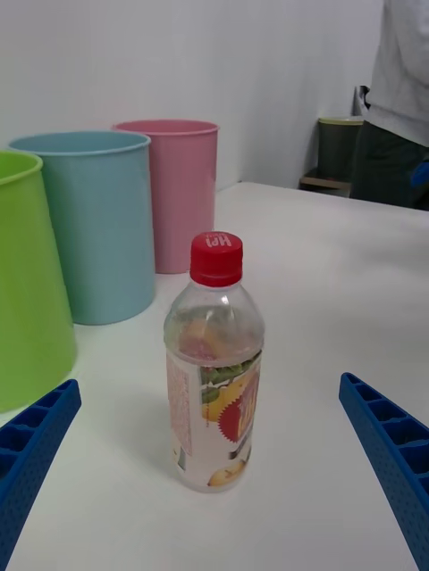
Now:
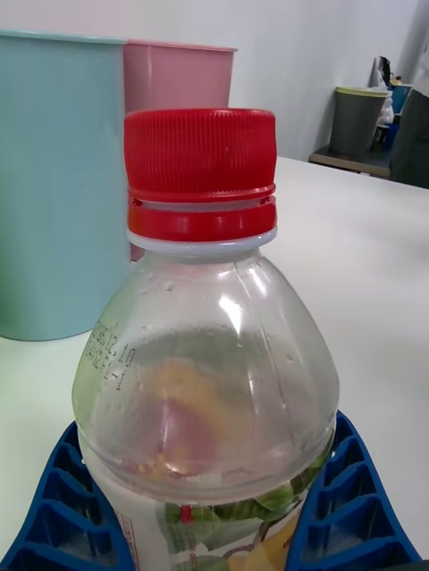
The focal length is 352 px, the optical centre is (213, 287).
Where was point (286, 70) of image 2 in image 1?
[269, 113]
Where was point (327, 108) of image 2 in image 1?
[312, 137]
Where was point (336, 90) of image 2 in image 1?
[319, 121]
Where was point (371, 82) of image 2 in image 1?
[354, 109]
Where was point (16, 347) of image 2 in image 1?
[88, 329]
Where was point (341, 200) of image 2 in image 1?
[316, 218]
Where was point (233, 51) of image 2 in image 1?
[217, 129]
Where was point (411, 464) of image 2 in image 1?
[334, 378]
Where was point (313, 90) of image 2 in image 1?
[296, 124]
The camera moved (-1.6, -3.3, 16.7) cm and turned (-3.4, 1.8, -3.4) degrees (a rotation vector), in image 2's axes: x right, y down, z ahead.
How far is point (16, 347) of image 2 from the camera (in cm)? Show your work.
Same point in image 1: (88, 329)
Lens distortion: small
Corrected for the turn = (88, 329) rotated by (3.4, -1.8, 3.4) degrees = (74, 300)
Shift in x = 74 - 16 = 58 px
Pixels from centre = 74 - 213 = -139 px
Depth = (focal length * move right - pixels from centre * move ahead) / shift = (352 * (-1.6) - (-139) * 16.7) / 58 = (-563.2 - (-2321.3)) / 58 = 1758.1 / 58 = 30.3 cm
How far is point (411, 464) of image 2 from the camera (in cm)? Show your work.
Same point in image 1: (334, 378)
Lens distortion: small
Corrected for the turn = (334, 378) rotated by (3.4, -1.8, 3.4) degrees = (315, 362)
Shift in y = 362 - 464 = -102 px
Pixels from centre = 362 - 287 = 75 px
Depth = (focal length * move down - pixels from centre * move ahead) / shift = (352 * (-3.3) - 75 * 16.7) / (-102) = (-1161.6 - 1252.5) / (-102) = -2414.1 / (-102) = 23.7 cm
